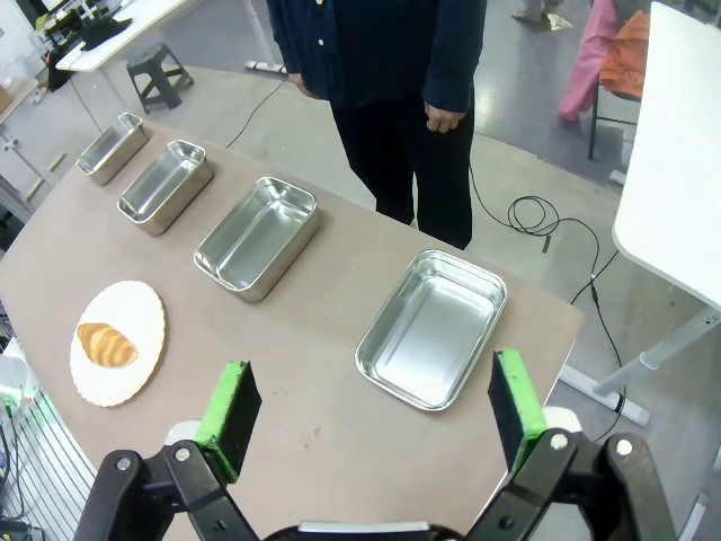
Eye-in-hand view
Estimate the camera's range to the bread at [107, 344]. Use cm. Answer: 55.6
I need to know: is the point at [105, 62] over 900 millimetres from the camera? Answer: yes
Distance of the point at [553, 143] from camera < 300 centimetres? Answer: yes
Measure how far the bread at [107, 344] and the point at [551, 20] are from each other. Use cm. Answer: 317.7
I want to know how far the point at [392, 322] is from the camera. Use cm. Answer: 51.9
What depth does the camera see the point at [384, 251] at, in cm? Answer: 58.2
